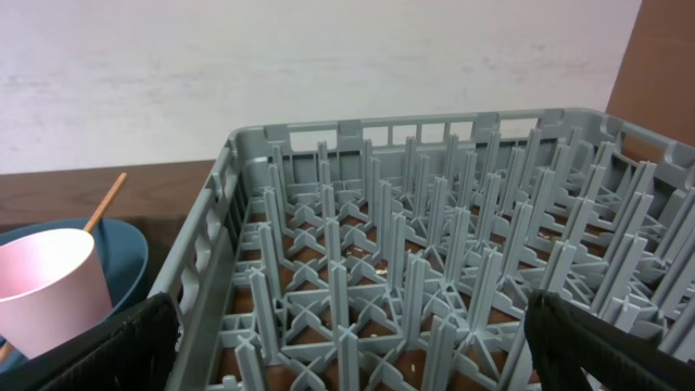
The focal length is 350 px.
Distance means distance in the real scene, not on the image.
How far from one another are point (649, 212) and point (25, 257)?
23.42 inches

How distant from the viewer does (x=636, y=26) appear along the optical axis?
0.56 meters

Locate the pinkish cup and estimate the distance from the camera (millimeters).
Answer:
(49,287), 222 millimeters

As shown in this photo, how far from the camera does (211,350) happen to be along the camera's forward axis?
0.26 m

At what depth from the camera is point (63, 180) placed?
0.55 meters

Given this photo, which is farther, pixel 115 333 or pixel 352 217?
pixel 352 217

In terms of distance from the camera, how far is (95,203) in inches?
19.35

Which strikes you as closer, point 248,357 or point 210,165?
point 248,357

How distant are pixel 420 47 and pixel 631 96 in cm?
36.4

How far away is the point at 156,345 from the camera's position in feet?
0.28

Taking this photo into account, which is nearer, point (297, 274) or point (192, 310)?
point (192, 310)

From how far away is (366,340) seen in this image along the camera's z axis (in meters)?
0.26

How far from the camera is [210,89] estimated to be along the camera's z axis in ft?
1.81

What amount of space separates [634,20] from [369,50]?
1.426ft

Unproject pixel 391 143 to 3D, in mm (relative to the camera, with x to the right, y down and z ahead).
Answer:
(62, -66, 467)

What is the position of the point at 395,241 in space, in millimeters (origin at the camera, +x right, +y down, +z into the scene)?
(43, 40, 298)

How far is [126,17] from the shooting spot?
1.619ft

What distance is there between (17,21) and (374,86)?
0.51m
